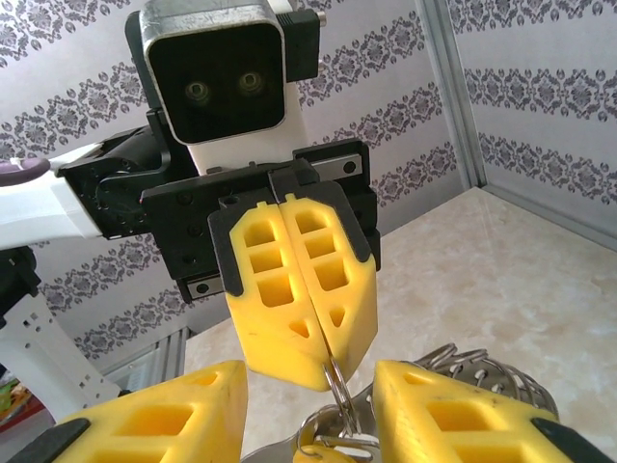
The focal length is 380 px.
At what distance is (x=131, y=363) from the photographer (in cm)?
81.7

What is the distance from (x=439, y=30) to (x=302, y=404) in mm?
695

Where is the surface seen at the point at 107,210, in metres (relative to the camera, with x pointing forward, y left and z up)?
(0.250, 0.133, 0.016)

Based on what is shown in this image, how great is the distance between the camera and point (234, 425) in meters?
0.082

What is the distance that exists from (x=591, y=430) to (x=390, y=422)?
429mm

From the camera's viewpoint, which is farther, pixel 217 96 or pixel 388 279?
pixel 388 279

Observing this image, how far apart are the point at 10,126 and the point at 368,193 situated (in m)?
0.698

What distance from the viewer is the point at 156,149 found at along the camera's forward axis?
25.2 cm

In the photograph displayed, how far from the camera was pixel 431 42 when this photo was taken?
28.21 inches

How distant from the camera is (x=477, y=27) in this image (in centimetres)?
63.8

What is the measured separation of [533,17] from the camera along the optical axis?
1.730 ft

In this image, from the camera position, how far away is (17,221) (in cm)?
28.1

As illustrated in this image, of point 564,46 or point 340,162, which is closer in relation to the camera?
point 340,162

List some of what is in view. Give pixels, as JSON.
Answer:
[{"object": "small yellow-headed key", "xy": [320, 448]}]

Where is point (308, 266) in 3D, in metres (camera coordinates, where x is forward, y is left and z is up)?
(0.124, 0.000, -0.010)

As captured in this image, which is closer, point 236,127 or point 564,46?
point 236,127

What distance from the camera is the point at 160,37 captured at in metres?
0.113

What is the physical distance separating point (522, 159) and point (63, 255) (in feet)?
2.902
